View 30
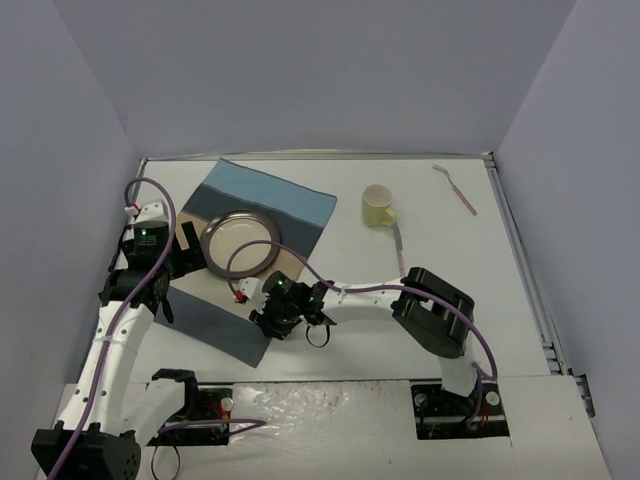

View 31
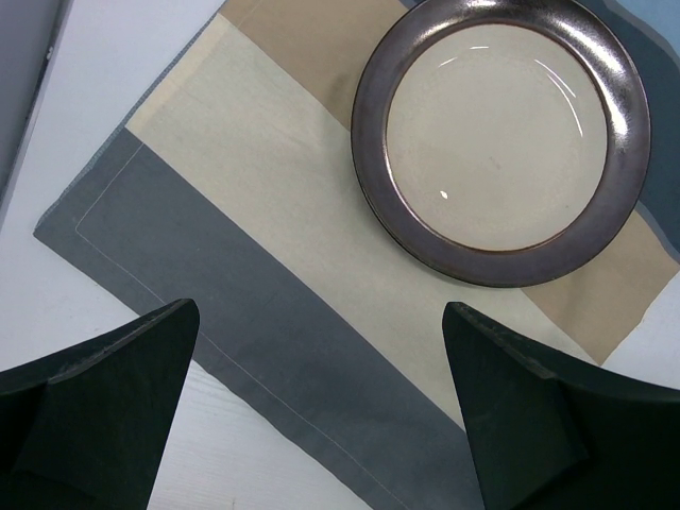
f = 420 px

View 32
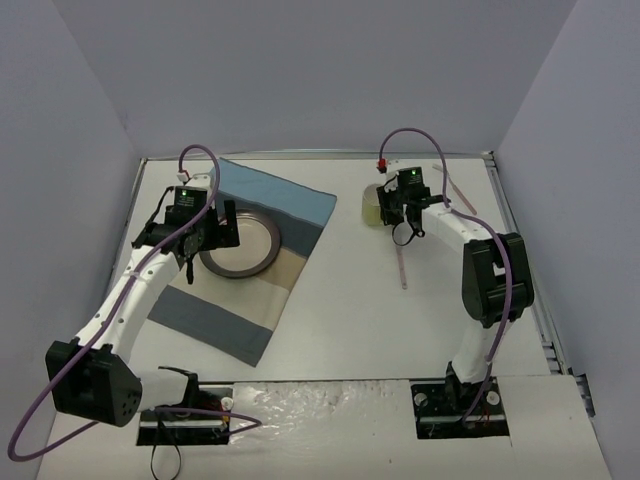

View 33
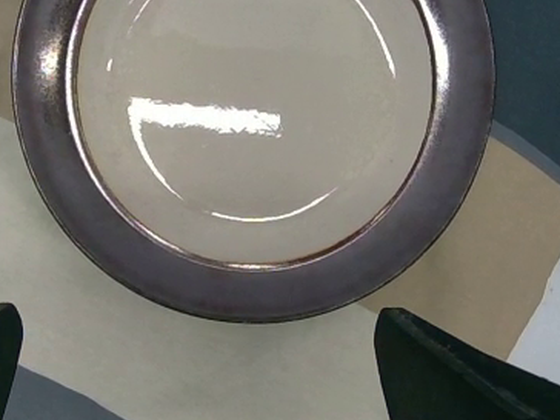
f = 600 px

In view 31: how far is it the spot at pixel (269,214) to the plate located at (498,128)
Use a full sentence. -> Going straight from the spot at pixel (269,214) to the plate located at (498,128) covers 18.6 cm.
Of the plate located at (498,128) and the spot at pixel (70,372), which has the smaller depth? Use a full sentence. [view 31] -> Depth-wise, of the plate located at (498,128) and the spot at pixel (70,372), the nearer is the spot at pixel (70,372).
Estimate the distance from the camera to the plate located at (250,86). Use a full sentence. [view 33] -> The plate located at (250,86) sits 29.5 cm from the camera.
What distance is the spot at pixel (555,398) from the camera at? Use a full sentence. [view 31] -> The camera sees the spot at pixel (555,398) at a depth of 7.4 cm.
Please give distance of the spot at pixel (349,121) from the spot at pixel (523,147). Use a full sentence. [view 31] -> distance from the spot at pixel (349,121) to the spot at pixel (523,147) is roughly 13.5 cm
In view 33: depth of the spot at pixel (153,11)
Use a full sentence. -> The z-distance from the camera to the spot at pixel (153,11) is 28.6 cm.
